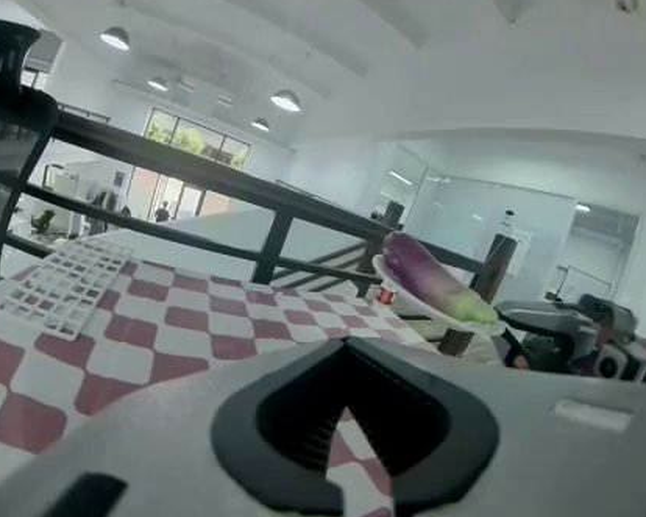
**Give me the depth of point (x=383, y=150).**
Somewhere near 3.6 metres.

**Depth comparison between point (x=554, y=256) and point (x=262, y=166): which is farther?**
I think point (x=262, y=166).

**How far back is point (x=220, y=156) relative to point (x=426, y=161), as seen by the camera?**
1.3 metres, approximately.

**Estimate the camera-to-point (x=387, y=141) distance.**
Around 3.4 metres.

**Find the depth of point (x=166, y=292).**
0.5 metres or so.

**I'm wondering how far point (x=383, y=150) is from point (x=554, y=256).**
Somewhere around 3.2 metres.

